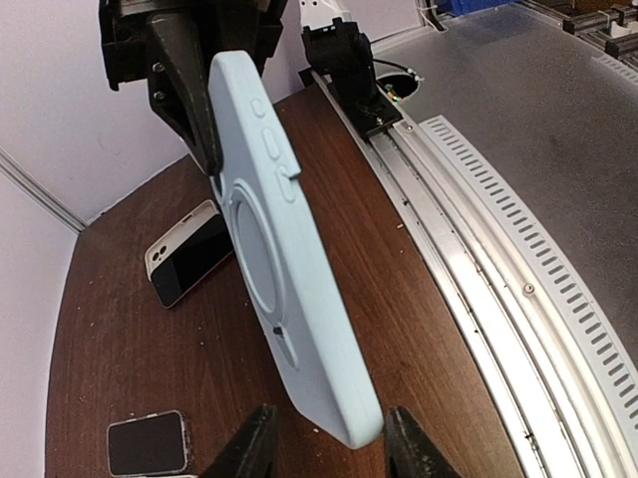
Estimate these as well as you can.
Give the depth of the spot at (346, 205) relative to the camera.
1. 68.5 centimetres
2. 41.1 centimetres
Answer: 2
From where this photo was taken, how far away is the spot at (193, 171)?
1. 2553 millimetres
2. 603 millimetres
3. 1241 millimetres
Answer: 2
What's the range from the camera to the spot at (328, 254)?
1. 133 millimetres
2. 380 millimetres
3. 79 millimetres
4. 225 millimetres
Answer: 2
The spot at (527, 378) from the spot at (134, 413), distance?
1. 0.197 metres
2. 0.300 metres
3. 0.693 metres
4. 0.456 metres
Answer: 4
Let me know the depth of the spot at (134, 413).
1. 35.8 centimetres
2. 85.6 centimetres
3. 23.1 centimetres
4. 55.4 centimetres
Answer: 1
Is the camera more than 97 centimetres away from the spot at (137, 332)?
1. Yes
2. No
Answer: 2
